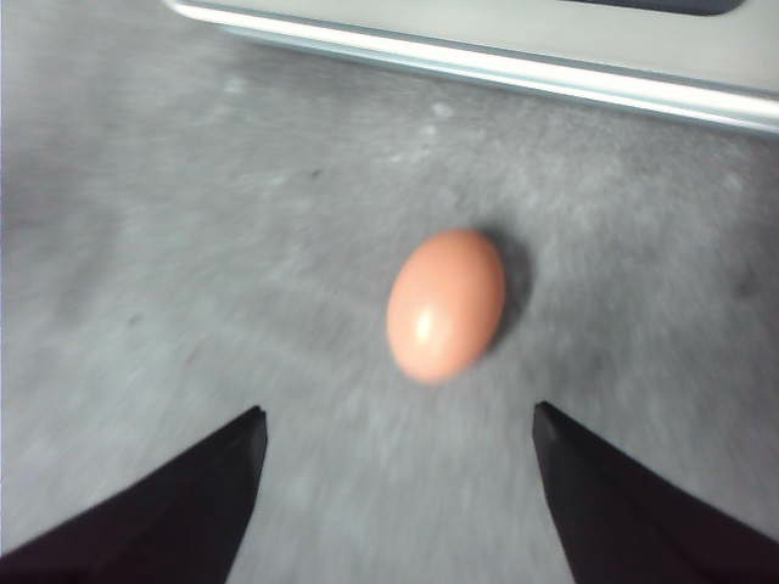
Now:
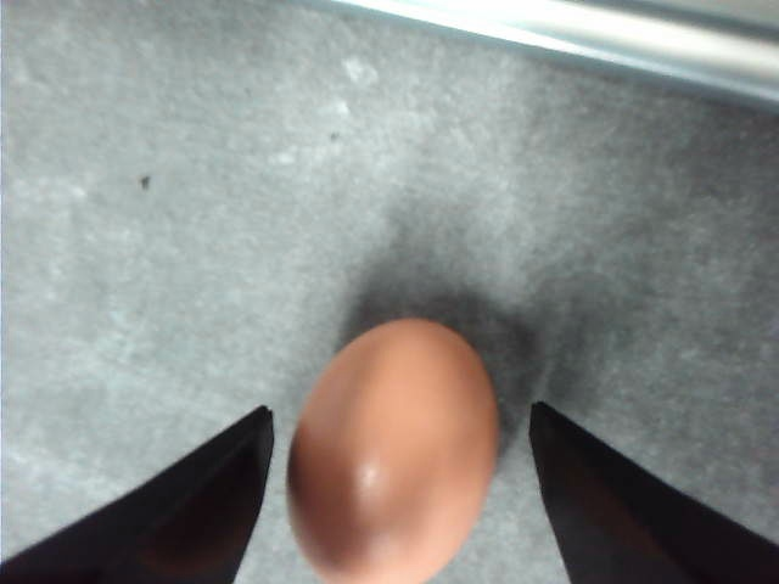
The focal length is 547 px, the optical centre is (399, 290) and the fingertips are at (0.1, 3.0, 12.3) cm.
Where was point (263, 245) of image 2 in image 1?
[380, 207]
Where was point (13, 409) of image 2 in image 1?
[228, 302]
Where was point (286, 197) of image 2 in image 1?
[395, 180]
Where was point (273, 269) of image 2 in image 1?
[384, 220]
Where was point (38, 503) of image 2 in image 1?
[237, 355]
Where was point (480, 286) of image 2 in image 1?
[505, 225]
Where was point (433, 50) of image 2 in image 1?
[485, 97]
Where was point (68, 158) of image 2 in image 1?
[273, 162]
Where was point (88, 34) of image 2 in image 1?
[289, 94]
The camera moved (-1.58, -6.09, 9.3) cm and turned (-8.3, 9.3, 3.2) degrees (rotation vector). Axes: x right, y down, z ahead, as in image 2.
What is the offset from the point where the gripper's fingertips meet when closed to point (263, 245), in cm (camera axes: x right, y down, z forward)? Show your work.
Match in image 1: (380, 207)
Lens distortion: small
Without the rotation = (380, 207) rotated by (8.3, -9.3, -3.2) degrees = (280, 125)
Shift in y = 125 - 245 = -120 px
Pixels from centre = 125 - 290 = -165 px
Depth = (focal length * move down - pixels from centre * move ahead) / shift = (547 * (-6.09) - (-165) * 9.3) / (-120) = (-3331.23 - (-1534.5)) / (-120) = -1796.73 / (-120) = 15.0 cm
Right of the camera = (x - centre x) * depth / focal length = (263 - 399) * 15.0 / 547 = -3.7 cm
Down from the camera = (y - centre y) * depth / focal length = (245 - 290) * 15.0 / 547 = -1.2 cm
From the fingertips = (right, down, depth) - fingertips = (-3.7, -1.2, 15.0) - (0.1, 3.0, 12.3) = (-3.8, -4.2, 2.7) cm
Between the fingers? no
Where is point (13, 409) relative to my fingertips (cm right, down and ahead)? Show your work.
Match in image 1: (228, 302)
Lens distortion: small
Without the rotation = (228, 302) rotated by (8.3, -9.3, -3.2) degrees = (122, 233)
Shift in y = 233 - 409 = -176 px
Pixels from centre = 233 - 290 = -57 px
Depth = (focal length * move down - pixels from centre * move ahead) / shift = (547 * (-6.09) - (-57) * 9.3) / (-176) = (-3331.23 - (-530.1)) / (-176) = -2801.13 / (-176) = 15.9 cm
Right of the camera = (x - centre x) * depth / focal length = (13 - 399) * 15.9 / 547 = -11.2 cm
Down from the camera = (y - centre y) * depth / focal length = (409 - 290) * 15.9 / 547 = 3.5 cm
From the fingertips = (right, down, depth) - fingertips = (-11.2, 3.5, 15.9) - (0.1, 3.0, 12.3) = (-11.3, 0.5, 3.6) cm
Between the fingers? no
